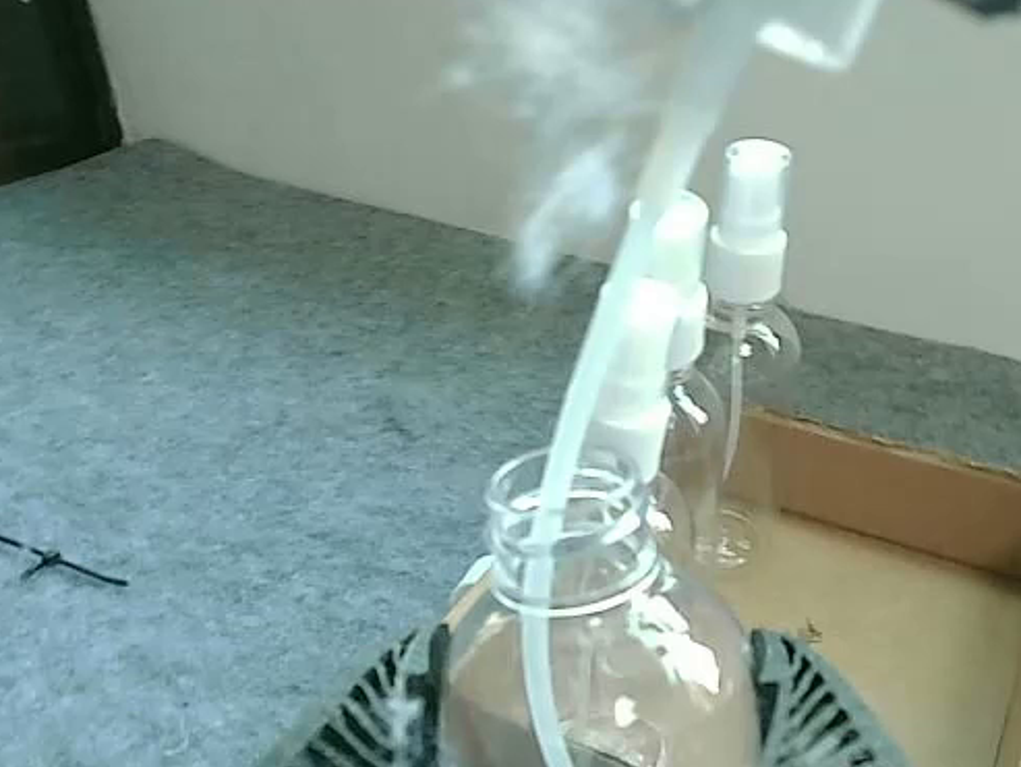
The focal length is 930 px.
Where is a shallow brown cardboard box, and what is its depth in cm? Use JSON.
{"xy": [930, 569], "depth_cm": 32.7}
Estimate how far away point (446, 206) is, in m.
0.58
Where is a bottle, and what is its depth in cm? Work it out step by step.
Location: (651, 668)
Edges: (442, 708), (754, 708)
Span in pixels = 754 − 442 = 312 px
Actual span ≈ 3.8 cm
Depth = focal length × actual span ÷ span in pixels = 930 × 3.8 ÷ 312 = 11.3 cm
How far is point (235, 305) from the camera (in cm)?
49.1
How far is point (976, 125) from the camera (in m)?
0.41
